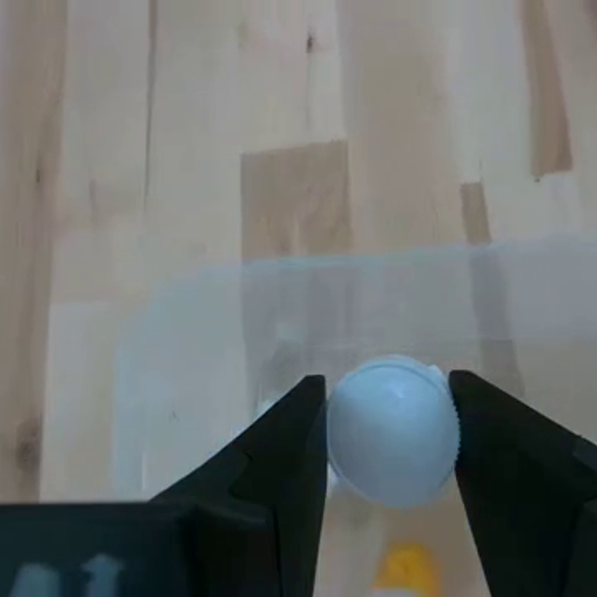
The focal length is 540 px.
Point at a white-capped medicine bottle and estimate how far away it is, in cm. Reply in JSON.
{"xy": [392, 433], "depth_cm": 9.7}
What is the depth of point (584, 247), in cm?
20.0
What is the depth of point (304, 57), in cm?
23.7
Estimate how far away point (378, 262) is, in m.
0.212
